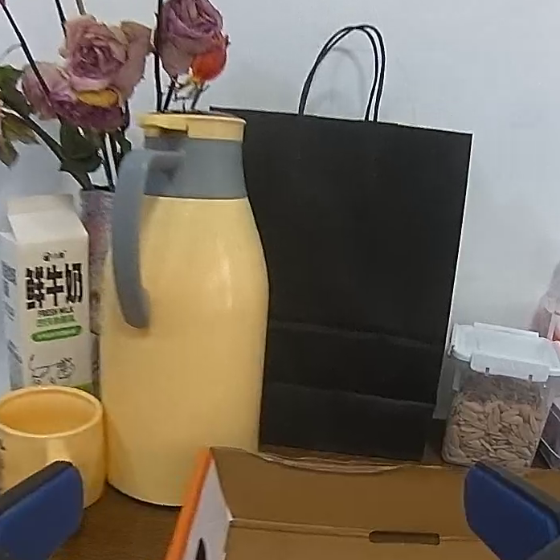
Prompt: Cutting the photo along a vertical line between the mug and the yellow jug, which half, left or right, would the yellow jug end up in?
Response: right

Prompt: With left and right reversed by mistake, which of the yellow jug or the mug would be picked as 'the one on the right'?
Response: the mug

